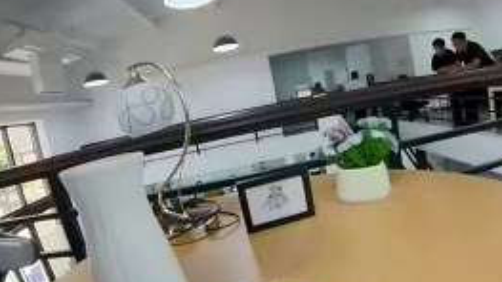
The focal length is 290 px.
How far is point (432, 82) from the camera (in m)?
0.964
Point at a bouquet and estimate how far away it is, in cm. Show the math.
Location: (359, 147)
Endpoints: (322, 148), (396, 138)
Size in the image = √((396 − 322)² + (148 − 138)²) = 75 px
True size ≈ 16.8 cm
Depth = focal length × true size ÷ size in the image = 290 × 16.8 ÷ 75 = 65.0 cm
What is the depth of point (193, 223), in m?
0.620
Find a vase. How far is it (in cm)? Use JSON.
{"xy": [136, 269], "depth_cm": 23.6}
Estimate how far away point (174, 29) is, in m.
5.493
